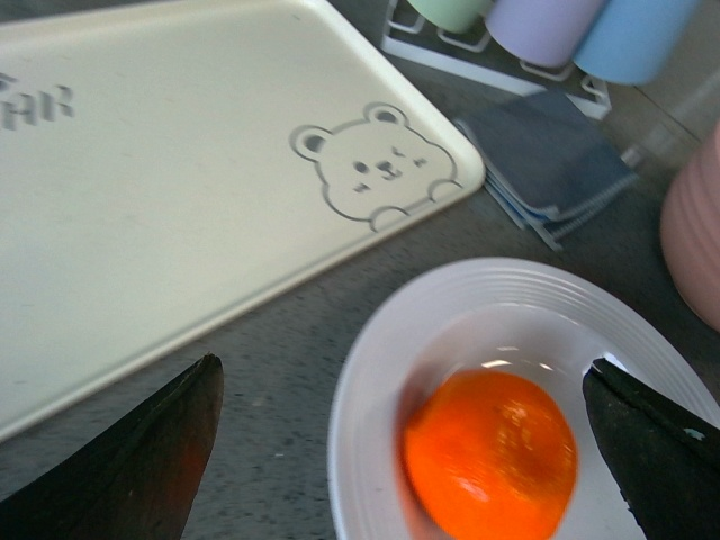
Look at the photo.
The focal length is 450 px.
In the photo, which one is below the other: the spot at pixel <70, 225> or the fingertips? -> the fingertips
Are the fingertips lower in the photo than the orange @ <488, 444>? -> no
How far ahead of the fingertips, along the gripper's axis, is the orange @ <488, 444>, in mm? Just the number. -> 41
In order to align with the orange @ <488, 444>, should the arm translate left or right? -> right
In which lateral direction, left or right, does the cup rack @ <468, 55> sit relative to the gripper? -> right
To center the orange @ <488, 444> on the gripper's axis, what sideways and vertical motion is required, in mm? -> right: 42, down: 74
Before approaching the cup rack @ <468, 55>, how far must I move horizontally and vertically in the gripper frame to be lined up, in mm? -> right: 93, up: 40
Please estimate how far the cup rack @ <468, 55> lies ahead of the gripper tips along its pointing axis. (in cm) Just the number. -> 38
